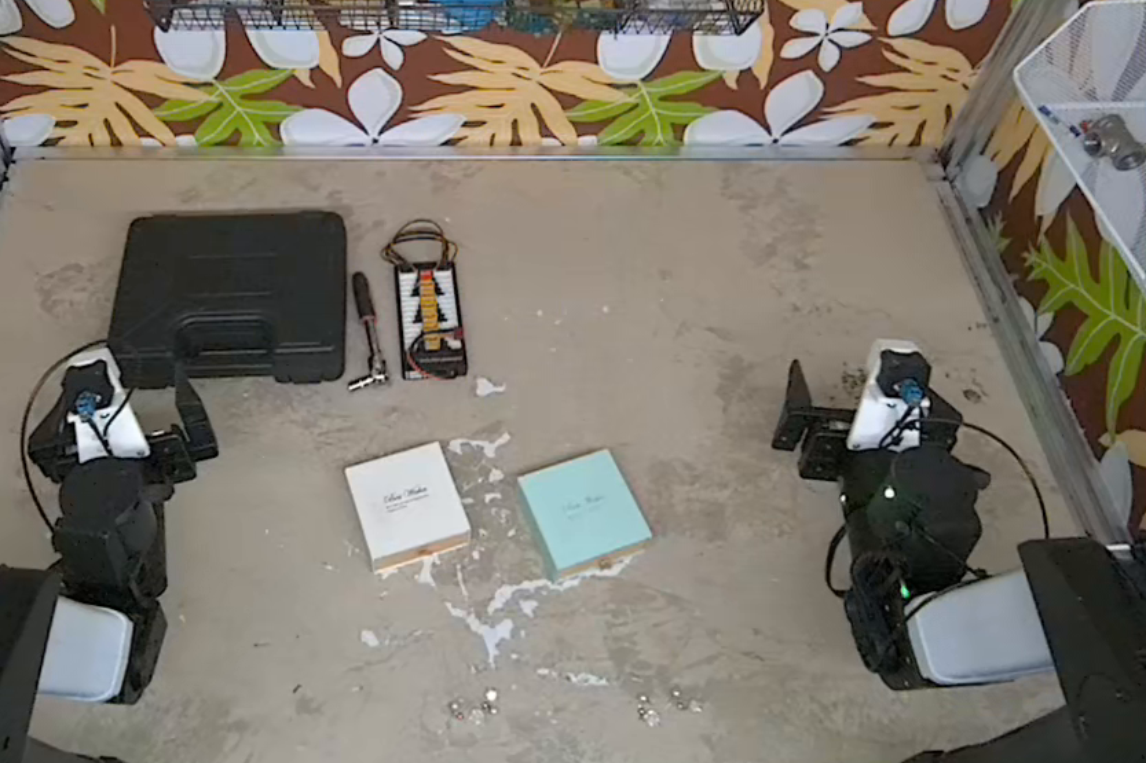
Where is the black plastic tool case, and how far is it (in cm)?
(200, 293), 103.5 cm
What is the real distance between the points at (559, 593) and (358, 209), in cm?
49.5
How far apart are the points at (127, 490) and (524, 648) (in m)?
0.380
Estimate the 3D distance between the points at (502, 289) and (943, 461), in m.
0.489
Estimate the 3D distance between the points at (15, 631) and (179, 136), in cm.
85.0
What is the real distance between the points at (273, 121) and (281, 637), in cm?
62.0
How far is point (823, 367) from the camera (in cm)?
104.8
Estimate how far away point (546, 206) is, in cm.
118.7
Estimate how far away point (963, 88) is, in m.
1.199
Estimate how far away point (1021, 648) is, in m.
0.575
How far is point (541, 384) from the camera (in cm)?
104.2
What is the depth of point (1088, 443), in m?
1.039
